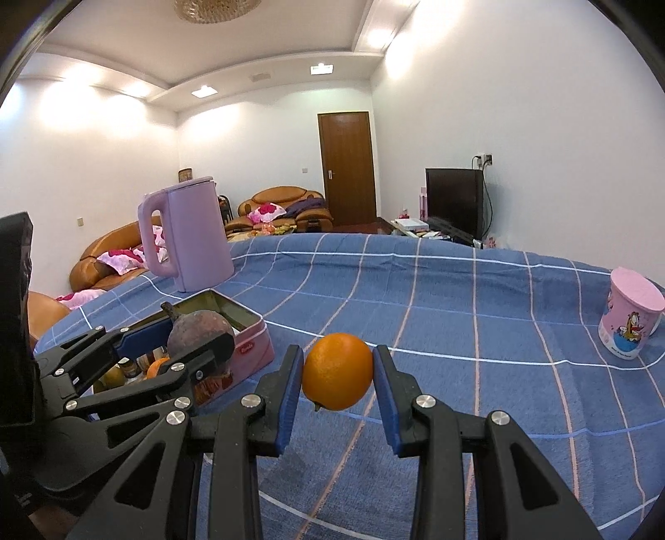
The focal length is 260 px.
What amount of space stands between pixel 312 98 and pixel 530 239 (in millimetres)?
4132

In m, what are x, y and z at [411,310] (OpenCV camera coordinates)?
(0.099, 0.032, 0.323)

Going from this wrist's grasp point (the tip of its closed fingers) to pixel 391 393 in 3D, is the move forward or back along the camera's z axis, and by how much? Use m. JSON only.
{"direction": "back", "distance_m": 0.046}

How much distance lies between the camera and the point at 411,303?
337mm

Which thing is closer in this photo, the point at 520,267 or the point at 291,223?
the point at 520,267

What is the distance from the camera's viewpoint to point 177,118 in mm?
3301

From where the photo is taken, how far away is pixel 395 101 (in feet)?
8.551

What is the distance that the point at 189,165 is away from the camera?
145.94 inches

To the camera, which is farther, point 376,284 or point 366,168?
point 366,168

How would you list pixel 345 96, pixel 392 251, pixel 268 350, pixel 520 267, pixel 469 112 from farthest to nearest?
pixel 345 96 → pixel 469 112 → pixel 392 251 → pixel 520 267 → pixel 268 350

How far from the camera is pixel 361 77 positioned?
3.330m

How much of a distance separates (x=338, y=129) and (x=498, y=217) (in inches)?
137.68

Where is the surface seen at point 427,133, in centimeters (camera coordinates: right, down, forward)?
(88.7, -148.2, 204.1)

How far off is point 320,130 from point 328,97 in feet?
2.165

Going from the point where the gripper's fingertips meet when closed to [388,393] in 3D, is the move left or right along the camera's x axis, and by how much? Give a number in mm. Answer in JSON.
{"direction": "right", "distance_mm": 18}

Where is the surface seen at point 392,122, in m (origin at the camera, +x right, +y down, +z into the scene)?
(0.776, -2.237, 2.923)

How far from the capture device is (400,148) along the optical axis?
9.375 feet

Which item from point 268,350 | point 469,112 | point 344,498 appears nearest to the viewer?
point 344,498

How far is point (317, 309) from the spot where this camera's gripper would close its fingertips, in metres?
0.222

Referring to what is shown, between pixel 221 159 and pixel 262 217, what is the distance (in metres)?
1.666

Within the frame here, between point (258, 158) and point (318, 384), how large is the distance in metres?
4.553

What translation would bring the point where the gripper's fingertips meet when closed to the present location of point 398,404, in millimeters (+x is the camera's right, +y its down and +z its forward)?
(20, 3, -53)

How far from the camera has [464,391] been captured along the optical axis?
0.623 ft

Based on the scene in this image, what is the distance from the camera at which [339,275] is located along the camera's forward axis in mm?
413

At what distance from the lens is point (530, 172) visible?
3.073ft

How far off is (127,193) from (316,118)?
3214 millimetres

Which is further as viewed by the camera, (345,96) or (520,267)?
(345,96)
